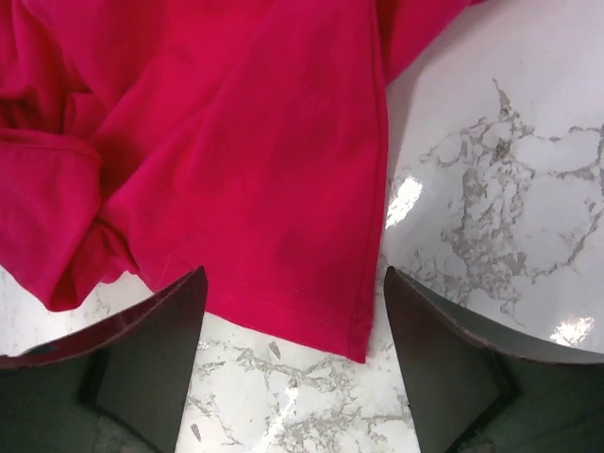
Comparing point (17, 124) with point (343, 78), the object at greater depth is point (17, 124).
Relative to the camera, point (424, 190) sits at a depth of 14.3 cm.
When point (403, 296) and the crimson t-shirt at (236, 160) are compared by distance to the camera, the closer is point (403, 296).
